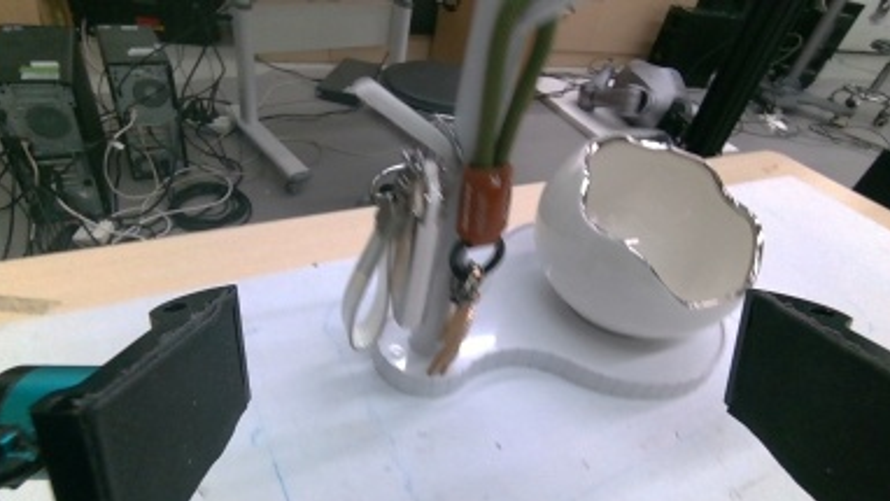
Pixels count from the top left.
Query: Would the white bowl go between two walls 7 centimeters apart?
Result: No
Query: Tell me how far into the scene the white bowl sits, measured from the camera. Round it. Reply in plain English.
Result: Roughly 36 centimeters.
